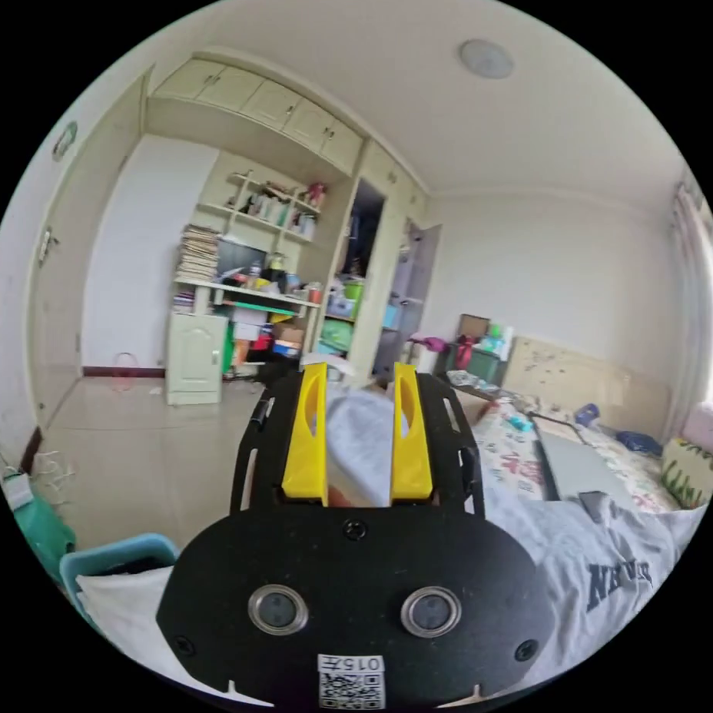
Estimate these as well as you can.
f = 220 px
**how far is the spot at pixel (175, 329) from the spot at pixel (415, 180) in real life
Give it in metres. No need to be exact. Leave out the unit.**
4.43

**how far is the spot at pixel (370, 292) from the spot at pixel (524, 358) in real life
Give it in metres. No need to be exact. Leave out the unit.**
2.42

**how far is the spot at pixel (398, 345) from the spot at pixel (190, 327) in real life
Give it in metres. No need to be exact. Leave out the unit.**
3.25

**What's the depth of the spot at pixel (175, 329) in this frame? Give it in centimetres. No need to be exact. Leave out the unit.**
151

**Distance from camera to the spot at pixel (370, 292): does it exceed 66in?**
Yes

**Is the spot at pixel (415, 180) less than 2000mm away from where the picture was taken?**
No

